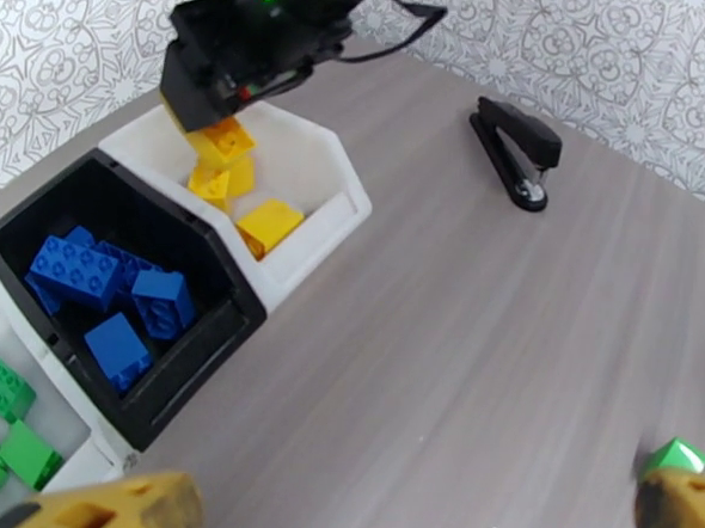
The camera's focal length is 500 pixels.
If the image's left-right axis were reversed, which side of the blue brick at column 160, row 293 would the green brick at column 7, row 393 be on: left or right?
right
Compared with the left side of the image, does the right side show more or less of the green brick at column 7, row 393?
less
After applying np.flipud to the image, which would appear higher, the blue brick at column 160, row 293 or the green brick at column 7, row 393?
the green brick
